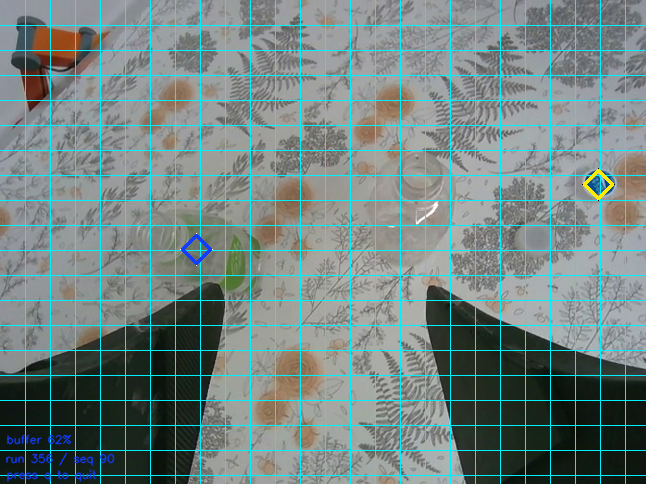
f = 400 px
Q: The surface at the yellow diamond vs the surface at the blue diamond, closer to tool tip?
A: the surface at the blue diamond
